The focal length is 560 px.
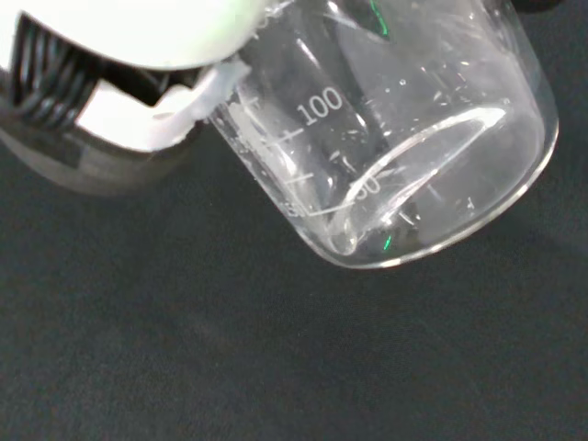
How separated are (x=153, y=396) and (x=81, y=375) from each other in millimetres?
31

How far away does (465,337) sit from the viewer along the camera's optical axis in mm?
241

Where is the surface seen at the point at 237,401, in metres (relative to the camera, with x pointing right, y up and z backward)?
(-0.024, -0.075, -0.233)

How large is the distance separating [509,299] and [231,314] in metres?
0.120

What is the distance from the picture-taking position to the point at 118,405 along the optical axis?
0.231 m

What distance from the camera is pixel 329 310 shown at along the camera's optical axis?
241mm

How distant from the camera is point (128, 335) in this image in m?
0.236

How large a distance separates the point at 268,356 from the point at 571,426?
0.425 feet

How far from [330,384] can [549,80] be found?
6.72 inches

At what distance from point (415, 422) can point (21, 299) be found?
172 mm

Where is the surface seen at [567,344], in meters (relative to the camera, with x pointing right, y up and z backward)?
(0.116, -0.053, -0.242)

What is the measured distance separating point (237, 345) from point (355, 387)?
0.171 ft

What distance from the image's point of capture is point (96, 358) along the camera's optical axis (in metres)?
0.234

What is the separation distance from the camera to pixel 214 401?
0.763 ft

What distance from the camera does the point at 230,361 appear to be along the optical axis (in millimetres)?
236

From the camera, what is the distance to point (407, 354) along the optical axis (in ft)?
0.784

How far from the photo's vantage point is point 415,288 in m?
0.244

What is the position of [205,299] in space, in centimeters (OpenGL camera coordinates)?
(-3.9, -3.4, -24.0)
